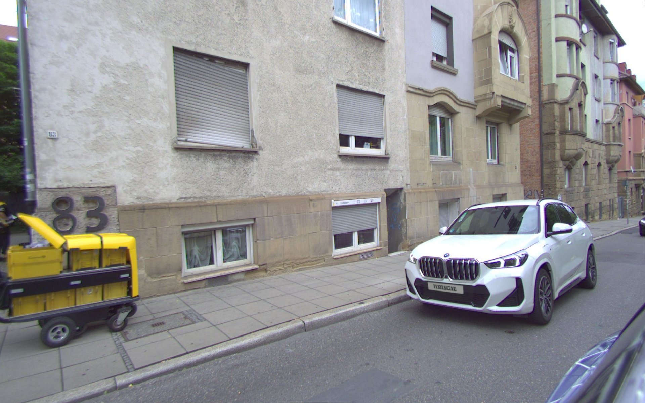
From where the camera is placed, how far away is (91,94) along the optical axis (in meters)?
5.02

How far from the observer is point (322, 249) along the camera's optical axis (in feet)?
25.3

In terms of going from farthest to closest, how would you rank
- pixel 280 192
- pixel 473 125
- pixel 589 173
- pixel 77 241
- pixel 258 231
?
1. pixel 589 173
2. pixel 473 125
3. pixel 280 192
4. pixel 258 231
5. pixel 77 241

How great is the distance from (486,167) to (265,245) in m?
10.4

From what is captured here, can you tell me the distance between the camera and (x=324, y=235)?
7773 mm

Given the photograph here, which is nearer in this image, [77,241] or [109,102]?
[77,241]

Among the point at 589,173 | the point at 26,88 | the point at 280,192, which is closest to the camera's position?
the point at 26,88

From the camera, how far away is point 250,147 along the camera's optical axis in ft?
21.8

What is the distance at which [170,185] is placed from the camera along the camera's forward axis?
575cm

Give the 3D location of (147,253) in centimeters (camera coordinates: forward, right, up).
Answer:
(539, -276, -87)

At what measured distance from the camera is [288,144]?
23.8 ft

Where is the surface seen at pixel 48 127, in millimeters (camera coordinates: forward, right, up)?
(4691, -3789, 954)

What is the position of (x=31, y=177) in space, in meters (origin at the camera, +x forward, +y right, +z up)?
(4.92, -4.23, 0.29)

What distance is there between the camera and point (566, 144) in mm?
19026

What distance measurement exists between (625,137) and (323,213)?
132ft

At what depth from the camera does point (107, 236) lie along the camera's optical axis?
13.5 ft

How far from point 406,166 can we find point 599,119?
83.9 feet

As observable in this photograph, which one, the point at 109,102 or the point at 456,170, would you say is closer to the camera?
the point at 109,102

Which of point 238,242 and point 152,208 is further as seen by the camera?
point 238,242

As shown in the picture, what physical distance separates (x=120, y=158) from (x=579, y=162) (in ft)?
83.9

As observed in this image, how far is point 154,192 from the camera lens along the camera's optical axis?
557 cm

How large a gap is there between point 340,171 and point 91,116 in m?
5.15

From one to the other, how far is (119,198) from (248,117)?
2774mm
